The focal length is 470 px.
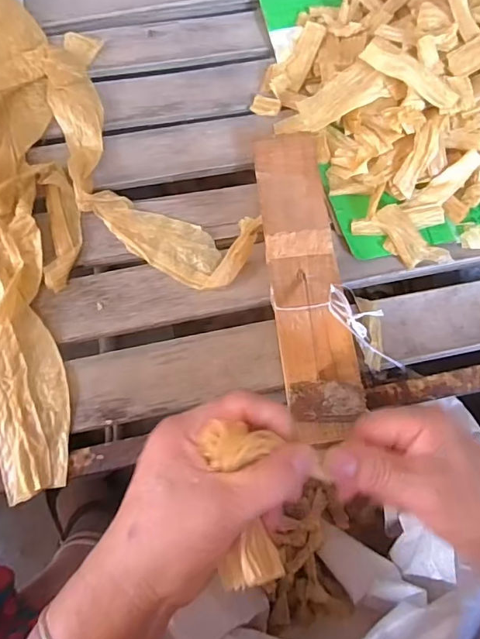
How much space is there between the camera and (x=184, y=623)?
0.423m

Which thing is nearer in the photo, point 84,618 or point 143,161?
point 84,618

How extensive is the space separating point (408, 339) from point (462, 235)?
111mm

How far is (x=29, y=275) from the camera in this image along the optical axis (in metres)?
0.429

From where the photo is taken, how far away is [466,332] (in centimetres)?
38.6

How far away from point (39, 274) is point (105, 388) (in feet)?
0.385

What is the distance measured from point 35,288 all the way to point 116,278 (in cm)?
6.8

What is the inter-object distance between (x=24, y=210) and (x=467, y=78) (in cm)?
41.2

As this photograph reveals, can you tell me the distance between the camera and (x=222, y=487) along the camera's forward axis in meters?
0.234

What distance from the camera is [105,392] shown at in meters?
0.403

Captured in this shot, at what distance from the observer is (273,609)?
0.565 m

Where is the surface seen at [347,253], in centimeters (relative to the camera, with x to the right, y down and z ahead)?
(10.1, -6.3, 41.5)

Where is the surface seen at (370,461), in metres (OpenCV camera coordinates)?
(0.073, 0.074, 0.254)

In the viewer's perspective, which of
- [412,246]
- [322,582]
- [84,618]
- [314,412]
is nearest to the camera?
[84,618]

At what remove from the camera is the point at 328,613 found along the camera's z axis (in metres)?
0.562

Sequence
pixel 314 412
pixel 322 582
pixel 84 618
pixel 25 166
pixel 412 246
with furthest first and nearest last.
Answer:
pixel 322 582 → pixel 25 166 → pixel 412 246 → pixel 314 412 → pixel 84 618

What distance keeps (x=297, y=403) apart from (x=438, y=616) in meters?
0.206

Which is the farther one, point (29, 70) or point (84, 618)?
point (29, 70)

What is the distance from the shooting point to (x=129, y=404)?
0.401 metres

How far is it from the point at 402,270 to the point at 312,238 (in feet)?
0.485

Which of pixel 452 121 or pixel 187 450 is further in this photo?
pixel 452 121

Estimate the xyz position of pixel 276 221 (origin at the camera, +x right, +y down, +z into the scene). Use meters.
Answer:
(0.035, -0.088, 0.401)

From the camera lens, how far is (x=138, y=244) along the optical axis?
0.430m
